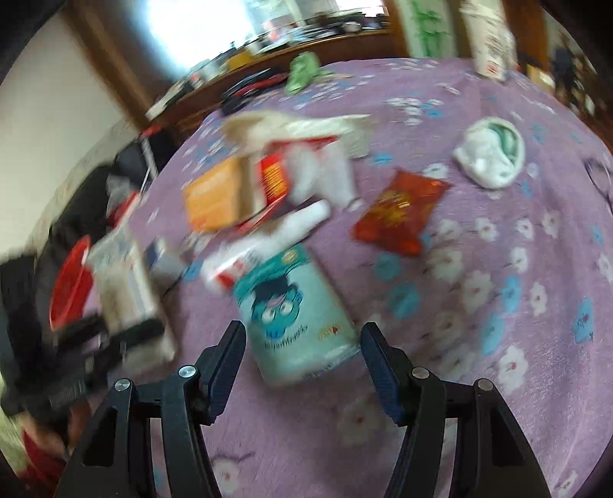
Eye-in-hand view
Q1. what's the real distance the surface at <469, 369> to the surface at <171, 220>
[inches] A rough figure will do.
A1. 13

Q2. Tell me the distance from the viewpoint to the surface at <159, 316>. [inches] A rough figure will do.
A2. 6

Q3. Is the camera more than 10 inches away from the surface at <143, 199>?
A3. Yes

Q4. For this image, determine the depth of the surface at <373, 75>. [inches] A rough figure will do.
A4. 14

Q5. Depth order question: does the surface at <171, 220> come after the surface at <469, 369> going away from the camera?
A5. Yes

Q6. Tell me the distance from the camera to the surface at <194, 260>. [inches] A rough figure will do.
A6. 8

